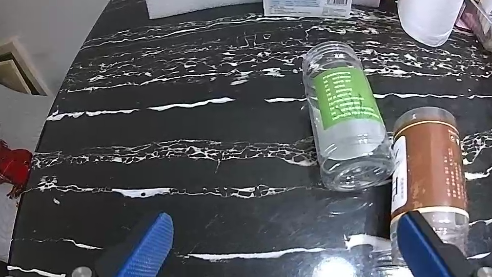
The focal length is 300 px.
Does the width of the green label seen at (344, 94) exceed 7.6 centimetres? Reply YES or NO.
NO
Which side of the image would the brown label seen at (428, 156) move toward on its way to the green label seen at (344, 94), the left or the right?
left
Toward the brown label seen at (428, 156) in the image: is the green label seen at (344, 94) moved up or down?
down
